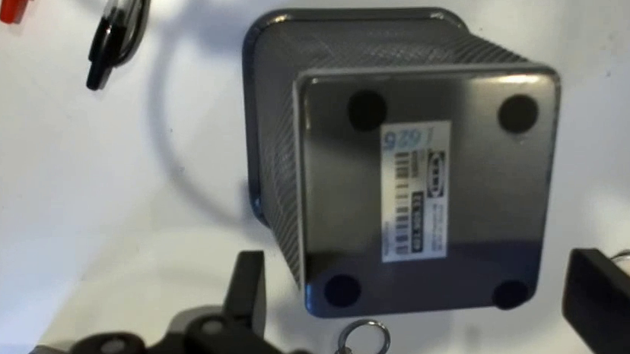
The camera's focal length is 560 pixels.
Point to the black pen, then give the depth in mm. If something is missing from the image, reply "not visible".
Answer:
120,25, 223 millimeters
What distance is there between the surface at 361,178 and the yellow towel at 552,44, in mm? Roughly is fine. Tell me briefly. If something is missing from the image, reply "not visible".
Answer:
not visible
